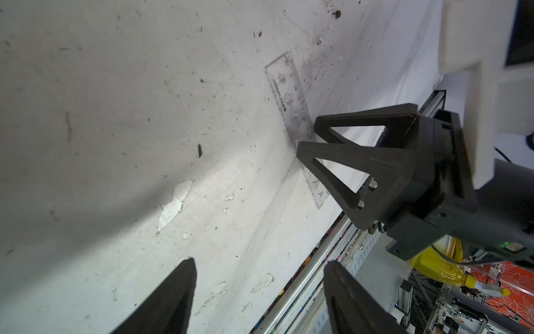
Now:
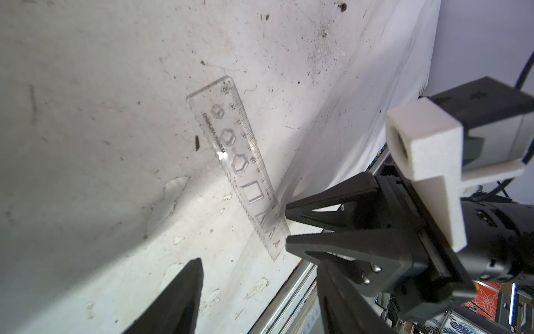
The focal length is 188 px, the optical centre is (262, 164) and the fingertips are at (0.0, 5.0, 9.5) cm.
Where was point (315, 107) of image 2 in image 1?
[314, 111]
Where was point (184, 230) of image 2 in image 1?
[191, 227]
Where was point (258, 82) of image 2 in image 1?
[254, 93]
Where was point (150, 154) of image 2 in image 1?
[159, 161]
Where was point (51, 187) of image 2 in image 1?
[82, 191]
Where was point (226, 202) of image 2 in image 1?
[229, 202]
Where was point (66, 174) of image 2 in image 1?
[93, 180]
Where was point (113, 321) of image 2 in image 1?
[133, 304]
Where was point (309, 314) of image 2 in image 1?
[319, 312]
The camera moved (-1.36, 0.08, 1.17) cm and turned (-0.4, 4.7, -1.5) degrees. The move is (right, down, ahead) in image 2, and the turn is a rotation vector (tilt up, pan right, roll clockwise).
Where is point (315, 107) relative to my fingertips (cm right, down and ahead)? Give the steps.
Match in image 1: (314, 111)
Lens distortion: small
Corrected for the turn = (314, 111) rotated by (0.4, -4.7, 1.5) degrees = (299, 112)
Shift in x = 299 - 315 = -16 px
Pixels from centre = 299 - 262 = 37 px
Depth = (focal length * move right - pixels from centre * move ahead) / shift = (188 * (-1.36) - 37 * 1.17) / (-16) = (-255.68 - 43.29) / (-16) = -298.97 / (-16) = 18.7 cm
Right of the camera: about 5.3 cm
Down from the camera: about -5.3 cm
From the fingertips = (right, down, depth) - fingertips = (5.3, -5.3, 18.7) - (0.0, 5.0, 9.5) = (5.3, -10.3, 9.2) cm
Would the fingertips close on that exact spot? no
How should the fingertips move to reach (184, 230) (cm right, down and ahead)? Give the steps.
Match in image 1: (191, 227)
Lens distortion: small
Corrected for the turn = (191, 227) rotated by (0.4, -4.7, 1.5) degrees = (171, 226)
Shift in x = 171 - 184 = -13 px
Pixels from centre = 171 - 262 = -91 px
Depth = (focal length * move right - pixels from centre * move ahead) / shift = (188 * (-1.36) - (-91) * 1.17) / (-13) = (-255.68 - (-106.47)) / (-13) = -149.21 / (-13) = 11.5 cm
Right of the camera: about -4.8 cm
Down from the camera: about 3.8 cm
From the fingertips = (right, down, depth) - fingertips = (-4.8, 3.8, 11.5) - (0.0, 5.0, 9.5) = (-4.8, -1.2, 2.0) cm
Would the fingertips close on that exact spot? no
